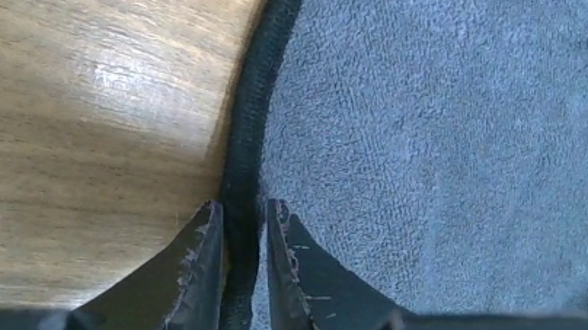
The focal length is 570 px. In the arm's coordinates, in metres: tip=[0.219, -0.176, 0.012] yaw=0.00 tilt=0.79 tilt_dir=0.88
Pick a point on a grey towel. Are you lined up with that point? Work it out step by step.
Grey towel: at (473, 80)
Going straight down, the gripper lands at: (235, 201)
Error right in the picture: about 0.090 m
Error up in the picture: about 0.022 m
Picture right, in the arm's axes = (cos(yaw), sin(yaw)) = (cos(0.00), sin(0.00)) = (1.000, 0.000)
Picture up, in the arm's axes = (-sin(yaw), cos(yaw)) = (0.000, 1.000)
Move = error right * picture right + error up * picture up = 0.090 * (1.000, 0.000) + 0.022 * (0.000, 1.000) = (0.090, 0.022) m
Goal = tip + move = (0.219, -0.176) + (0.090, 0.022) = (0.309, -0.154) m
Distance to move = sqrt(0.090^2 + 0.022^2) = 0.093 m
Lined up (within 0.02 m)? 0.093 >= 0.02, so no
